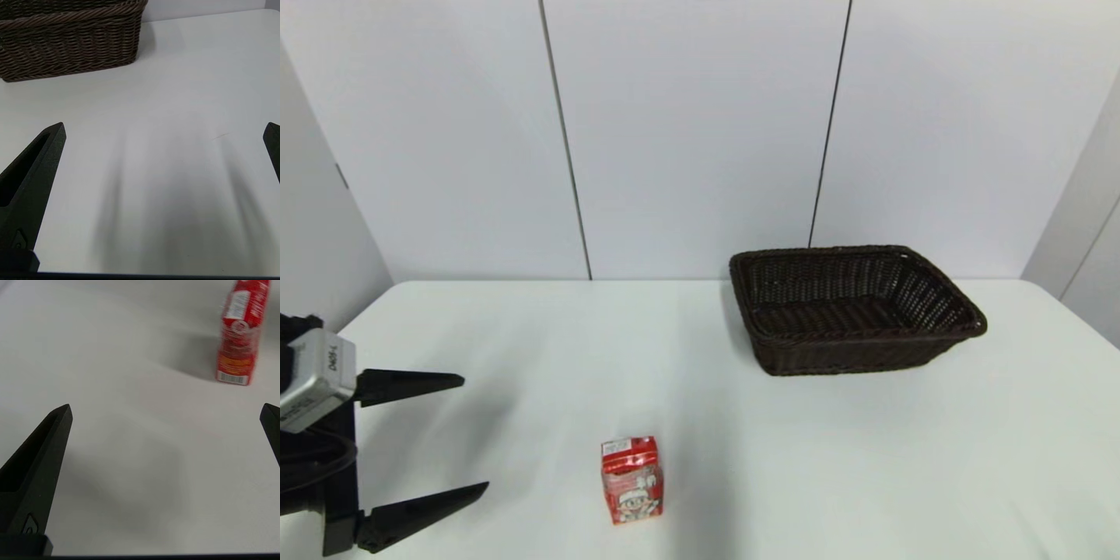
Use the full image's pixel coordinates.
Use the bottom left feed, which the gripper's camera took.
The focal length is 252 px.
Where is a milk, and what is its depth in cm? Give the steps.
Location: (239, 334)
Endpoints: (221, 326), (261, 334)
Apparent span = sqrt((261 - 221)^2 + (334 - 326)^2) = 41 px
Actual span: about 3.1 cm
Distance from the camera = focal length * actual span / apparent span = 252 * 3.1 / 41 = 19.1 cm
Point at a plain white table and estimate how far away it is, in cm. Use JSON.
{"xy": [131, 442], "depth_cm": 26.0}
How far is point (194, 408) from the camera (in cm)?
25.9
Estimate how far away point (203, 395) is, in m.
0.26
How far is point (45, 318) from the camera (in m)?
0.37
